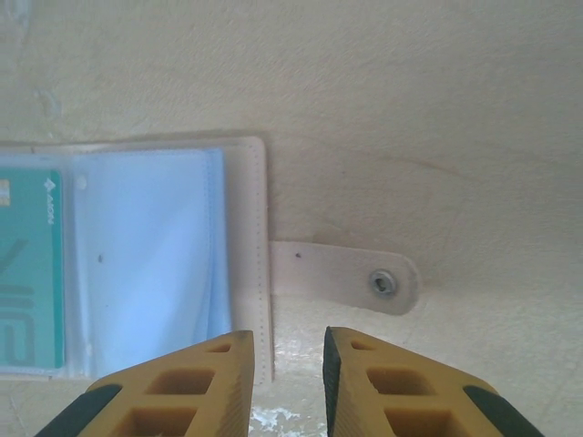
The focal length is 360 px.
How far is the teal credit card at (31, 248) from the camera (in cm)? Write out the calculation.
Real size: about 8.7 cm
Edge pixels: (31, 169), (31, 367)
Size in the image = 367 - 169 = 198 px
Depth = focal length * real size / size in the image = 360 * 8.7 / 198 = 15.8 cm
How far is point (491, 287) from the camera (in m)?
0.137
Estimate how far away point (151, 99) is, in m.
0.147
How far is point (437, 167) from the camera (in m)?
0.136
